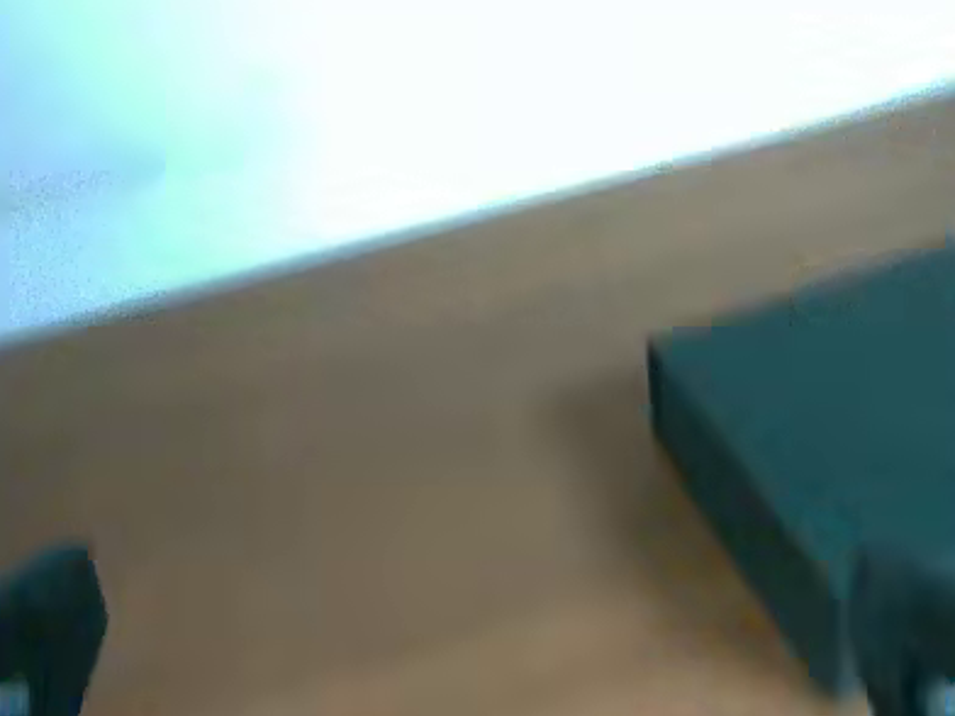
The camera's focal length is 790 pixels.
[request] Which way to the container seen at (941, 407) from the tool tip, left or right?
[reply] I'd say right.
[request] What's the along-axis gap between the gripper tips and the container seen at (941, 407) (centimetres)?
[reply] 24.1 centimetres.
